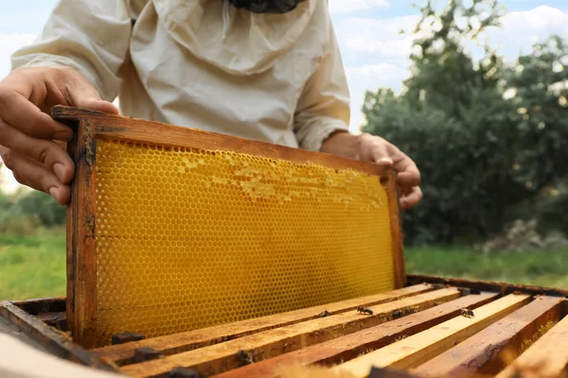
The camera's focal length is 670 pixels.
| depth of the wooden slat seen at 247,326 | 30.7 inches. |
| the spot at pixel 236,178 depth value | 35.7 inches. |
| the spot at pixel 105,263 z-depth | 30.6 inches. |
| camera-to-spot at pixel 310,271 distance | 39.4 inches. |
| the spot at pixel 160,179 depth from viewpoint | 32.8 inches. |
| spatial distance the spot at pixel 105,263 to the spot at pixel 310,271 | 13.1 inches. |
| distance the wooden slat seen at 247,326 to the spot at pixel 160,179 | 8.3 inches. |
